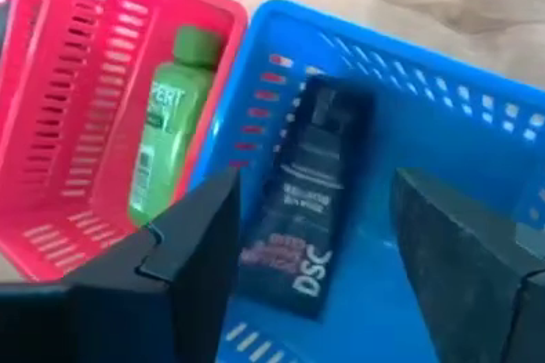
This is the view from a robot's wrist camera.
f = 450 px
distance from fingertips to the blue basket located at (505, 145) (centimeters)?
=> My estimate: 9.2cm.
